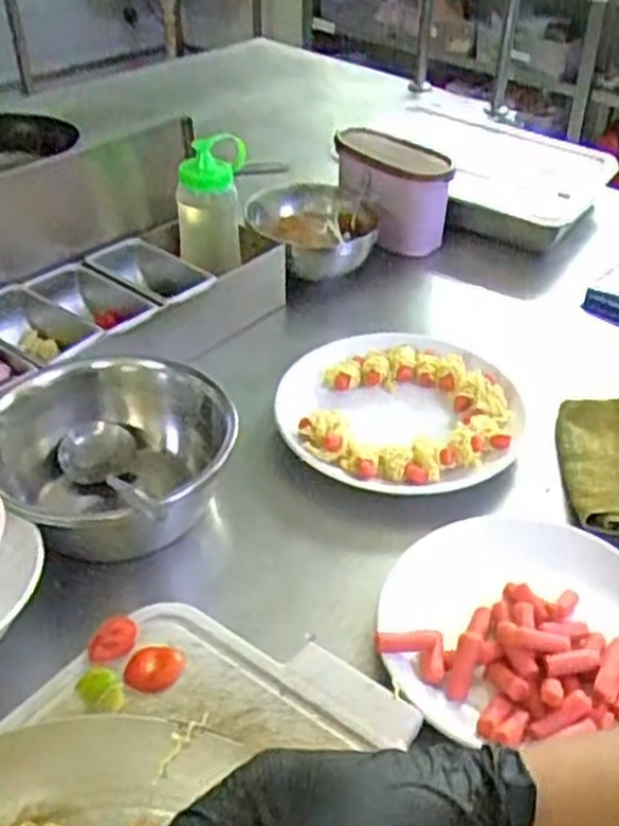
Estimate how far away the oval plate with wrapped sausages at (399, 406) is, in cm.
88.0
